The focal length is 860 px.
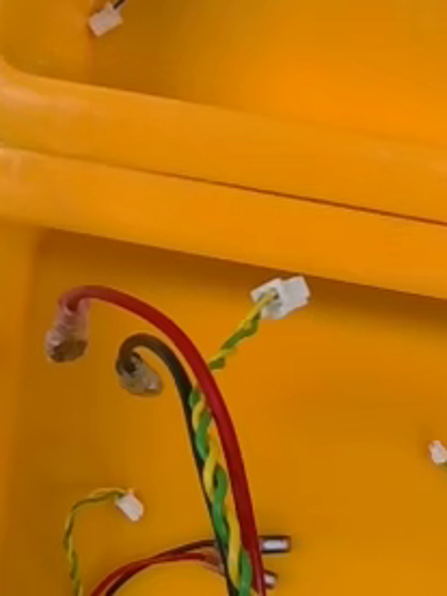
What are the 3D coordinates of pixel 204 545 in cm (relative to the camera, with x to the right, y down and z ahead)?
(-0.6, 7.3, 25.2)

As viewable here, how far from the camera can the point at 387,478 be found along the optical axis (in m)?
0.25

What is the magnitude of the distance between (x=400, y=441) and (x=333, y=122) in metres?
0.09

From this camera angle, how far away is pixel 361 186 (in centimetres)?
17.4

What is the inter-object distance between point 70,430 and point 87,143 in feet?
0.34

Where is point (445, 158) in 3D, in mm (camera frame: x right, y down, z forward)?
(46, -29, 174)

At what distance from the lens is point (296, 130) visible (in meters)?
0.17

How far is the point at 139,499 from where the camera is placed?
0.828 feet

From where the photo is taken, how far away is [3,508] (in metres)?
0.26

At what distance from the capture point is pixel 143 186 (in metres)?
0.18

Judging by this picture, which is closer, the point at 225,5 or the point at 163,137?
the point at 163,137

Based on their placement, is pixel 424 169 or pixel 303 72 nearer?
pixel 424 169

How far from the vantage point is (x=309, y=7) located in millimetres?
232

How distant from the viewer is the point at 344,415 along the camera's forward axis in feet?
0.81

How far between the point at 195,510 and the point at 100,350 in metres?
0.06

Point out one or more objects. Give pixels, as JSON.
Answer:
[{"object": "cable", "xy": [221, 484]}]

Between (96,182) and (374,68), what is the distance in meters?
0.10
